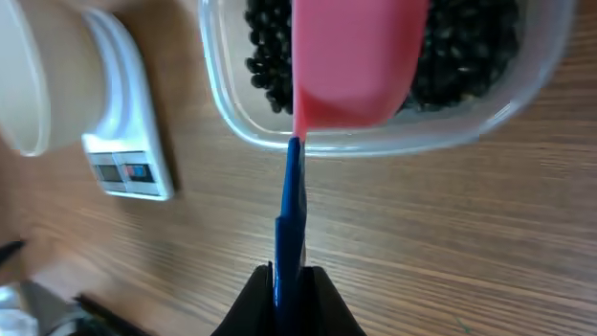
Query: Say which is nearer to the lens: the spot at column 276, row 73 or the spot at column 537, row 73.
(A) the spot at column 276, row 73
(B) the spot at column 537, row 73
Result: B
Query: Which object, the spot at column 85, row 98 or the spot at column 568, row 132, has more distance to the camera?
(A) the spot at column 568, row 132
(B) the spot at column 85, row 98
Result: B
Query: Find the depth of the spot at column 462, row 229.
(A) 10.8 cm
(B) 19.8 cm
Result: B
